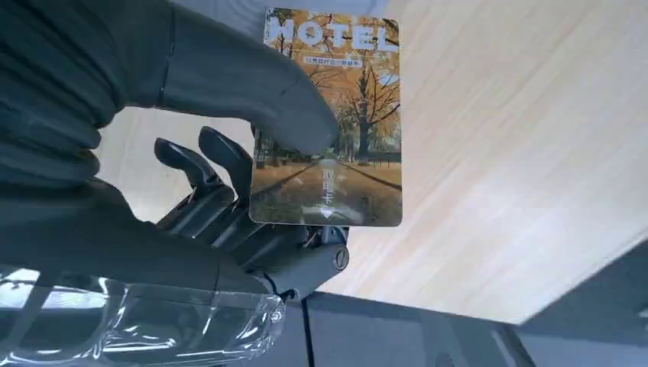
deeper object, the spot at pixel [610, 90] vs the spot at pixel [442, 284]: the spot at pixel [442, 284]
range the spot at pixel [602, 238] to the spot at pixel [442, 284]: 17 cm
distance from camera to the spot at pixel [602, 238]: 34 cm
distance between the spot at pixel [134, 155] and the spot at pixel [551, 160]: 29 cm
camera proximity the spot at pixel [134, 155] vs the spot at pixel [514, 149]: the spot at pixel [134, 155]
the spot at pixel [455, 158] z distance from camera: 24 cm
